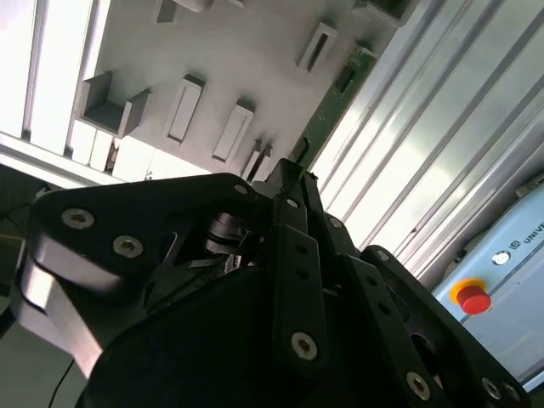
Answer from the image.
Quick check: how far is the green stick @ column 337, row 94 from the point at column 494, row 114, in cm? Digits only.

21.9

Work out how far the point at column 494, row 114 is from the camera's viewpoint. (Unit: cm) Digits only.

30.1

Is the point at column 424, row 200 farther from the camera than the green stick @ column 337, row 94?

yes

Okay, the point at column 376, row 196 versus the point at column 49, row 279: which one's closer to the camera?

point at column 49, row 279

Which is nearer in depth, the point at column 78, row 309 or the red round button @ column 473, row 298?

point at column 78, row 309

How far does the point at column 23, row 110 lie from the point of view of this shot, in cm? Digits only.

30.5

